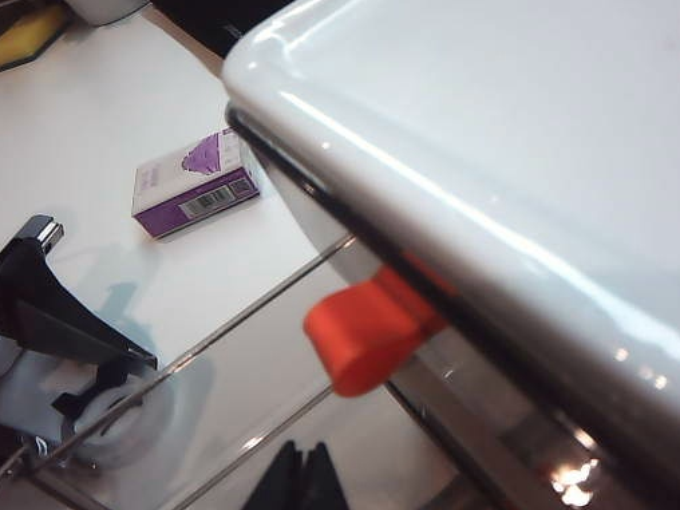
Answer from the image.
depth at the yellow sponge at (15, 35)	83.0 cm
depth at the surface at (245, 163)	37.3 cm
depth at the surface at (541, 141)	7.7 cm
